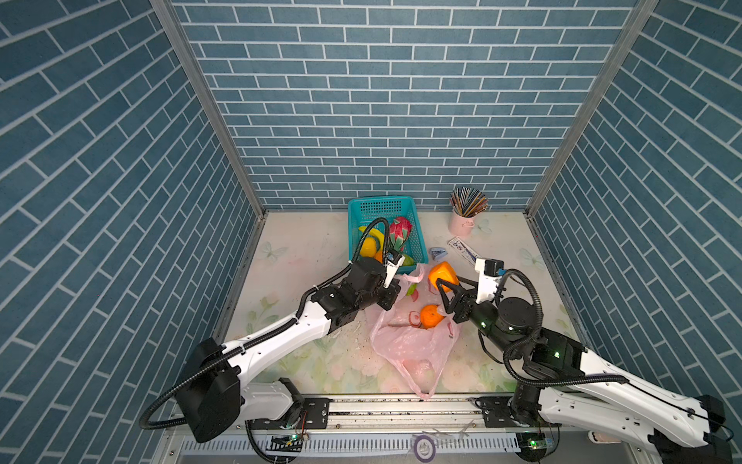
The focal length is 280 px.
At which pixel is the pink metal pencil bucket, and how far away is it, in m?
(460, 226), 1.091 m
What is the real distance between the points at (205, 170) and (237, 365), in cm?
70.6
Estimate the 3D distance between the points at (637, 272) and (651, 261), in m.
0.049
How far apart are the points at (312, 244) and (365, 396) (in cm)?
57.9
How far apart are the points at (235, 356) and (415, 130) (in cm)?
84.5
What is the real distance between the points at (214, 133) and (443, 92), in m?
0.762
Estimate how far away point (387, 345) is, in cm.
76.7
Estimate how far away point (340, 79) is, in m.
0.851
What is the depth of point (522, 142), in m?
1.023
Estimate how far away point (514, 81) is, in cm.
86.1
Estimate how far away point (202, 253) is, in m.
0.878
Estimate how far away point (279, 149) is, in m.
1.038
